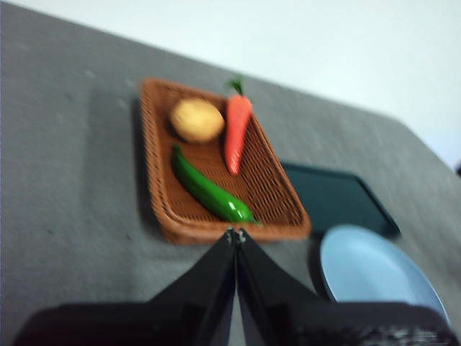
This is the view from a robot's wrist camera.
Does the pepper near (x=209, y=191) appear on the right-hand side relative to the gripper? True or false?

False

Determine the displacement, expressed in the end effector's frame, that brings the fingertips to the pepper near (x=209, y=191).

1.3 in to the left / 3.4 in down / 9.7 in forward

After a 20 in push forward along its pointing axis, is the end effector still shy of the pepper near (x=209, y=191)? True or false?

False

